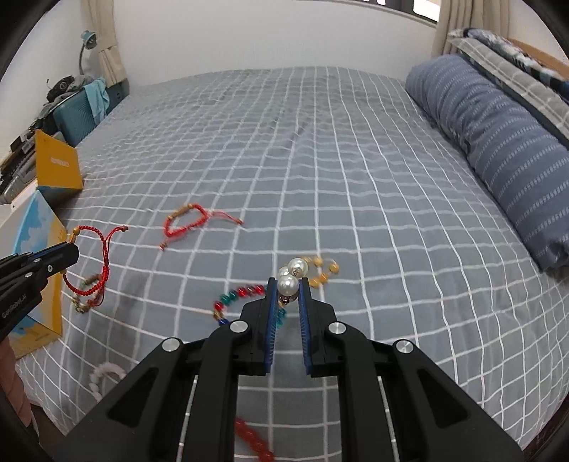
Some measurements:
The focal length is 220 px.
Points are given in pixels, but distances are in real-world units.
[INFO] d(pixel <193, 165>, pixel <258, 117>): 26.4 centimeters.
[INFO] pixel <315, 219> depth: 28.5 centimeters.
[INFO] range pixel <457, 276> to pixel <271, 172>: 32.8 centimeters.
